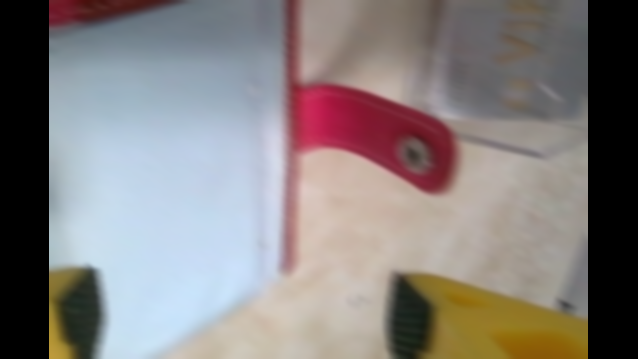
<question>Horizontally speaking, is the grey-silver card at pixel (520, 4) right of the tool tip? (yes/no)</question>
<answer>Yes</answer>
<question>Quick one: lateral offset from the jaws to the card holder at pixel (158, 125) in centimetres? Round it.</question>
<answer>2 cm to the left</answer>
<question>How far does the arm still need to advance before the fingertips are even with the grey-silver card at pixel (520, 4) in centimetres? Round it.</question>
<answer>11 cm</answer>
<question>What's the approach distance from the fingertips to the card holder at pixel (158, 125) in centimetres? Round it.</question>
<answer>3 cm</answer>
